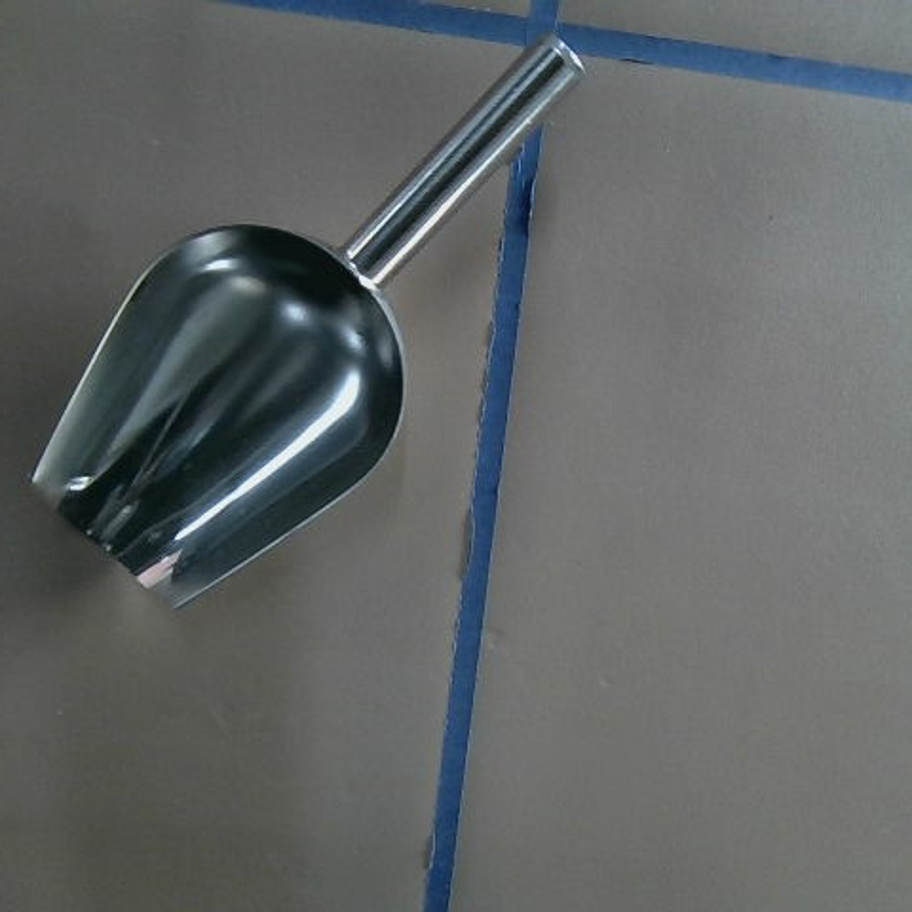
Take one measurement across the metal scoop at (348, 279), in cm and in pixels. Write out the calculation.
Real size ≈ 23.4 cm
Edges: (92, 536), (573, 55)
Apparent size = √((573 - 92)² + (536 - 55)²) = 680 px
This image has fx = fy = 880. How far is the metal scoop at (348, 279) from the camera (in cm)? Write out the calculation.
Distance = focal length × real size / apparent size = 880 × 23.4 / 680 = 30.3 cm
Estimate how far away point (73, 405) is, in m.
0.30
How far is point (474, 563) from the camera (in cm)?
34.3
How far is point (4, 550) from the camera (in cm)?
33.1
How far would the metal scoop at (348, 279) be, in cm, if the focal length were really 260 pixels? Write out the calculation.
Distance = focal length × real size / apparent size = 260 × 23.4 / 680 = 8.9 cm
